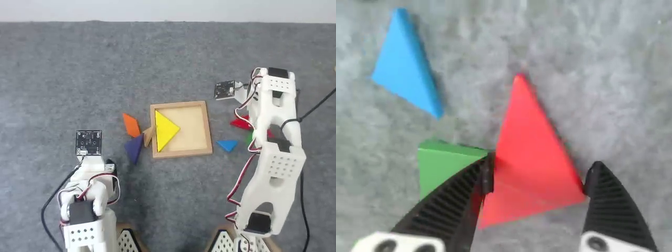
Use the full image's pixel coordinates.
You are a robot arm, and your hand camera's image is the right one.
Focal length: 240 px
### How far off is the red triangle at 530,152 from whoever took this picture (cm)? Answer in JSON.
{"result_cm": 11.6}

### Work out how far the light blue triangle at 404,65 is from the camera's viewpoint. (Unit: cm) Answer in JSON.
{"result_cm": 10.5}

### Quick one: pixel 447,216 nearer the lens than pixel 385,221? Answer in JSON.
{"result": true}

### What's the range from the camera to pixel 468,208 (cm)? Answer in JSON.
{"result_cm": 9.1}

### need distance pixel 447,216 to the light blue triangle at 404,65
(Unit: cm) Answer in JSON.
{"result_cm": 6.7}

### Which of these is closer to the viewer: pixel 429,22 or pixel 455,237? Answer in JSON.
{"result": "pixel 455,237"}

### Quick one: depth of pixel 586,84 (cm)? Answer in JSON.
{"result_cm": 10.8}

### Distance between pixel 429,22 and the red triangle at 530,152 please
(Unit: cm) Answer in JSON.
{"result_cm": 7.5}

